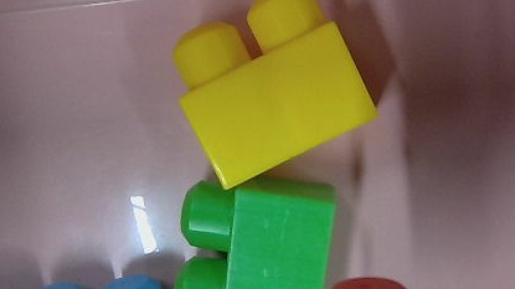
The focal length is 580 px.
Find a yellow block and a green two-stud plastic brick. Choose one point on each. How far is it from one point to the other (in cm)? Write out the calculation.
Yellow block: at (262, 111), depth ≈ 20.3 cm
Green two-stud plastic brick: at (272, 225), depth ≈ 21.1 cm
Gap in the image plane ≈ 4.1 cm
Depth gap = 21.1 − 20.3 = 0.8 cm
Total distance = √(gap in the image plane² + depth gap²) = √(4.1² + 0.8²) = 4.2 cm
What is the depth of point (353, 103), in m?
0.203
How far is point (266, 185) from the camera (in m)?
0.219
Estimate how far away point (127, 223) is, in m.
0.244
